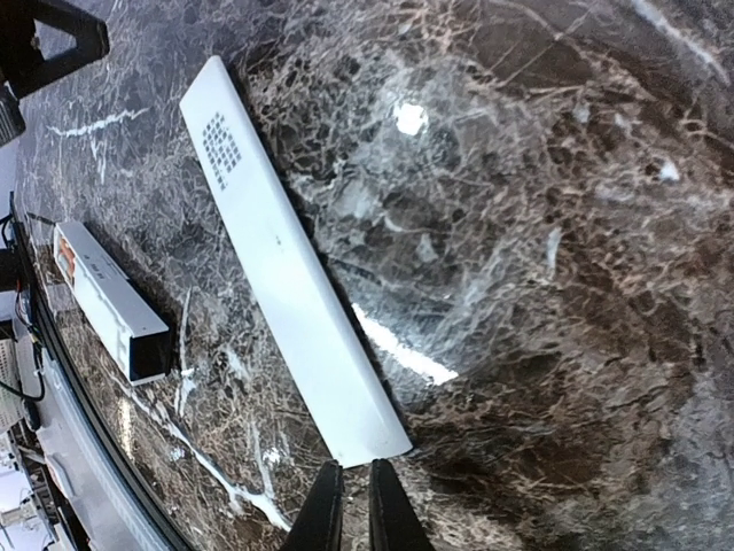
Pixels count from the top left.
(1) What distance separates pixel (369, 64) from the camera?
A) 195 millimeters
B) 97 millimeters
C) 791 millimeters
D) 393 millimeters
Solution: B)
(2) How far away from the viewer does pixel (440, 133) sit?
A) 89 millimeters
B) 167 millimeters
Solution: A)
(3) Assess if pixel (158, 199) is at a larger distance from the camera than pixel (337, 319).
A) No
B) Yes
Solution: B)
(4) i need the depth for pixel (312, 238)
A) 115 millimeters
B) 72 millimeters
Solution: A)
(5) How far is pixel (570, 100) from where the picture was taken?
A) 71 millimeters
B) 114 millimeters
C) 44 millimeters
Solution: A)
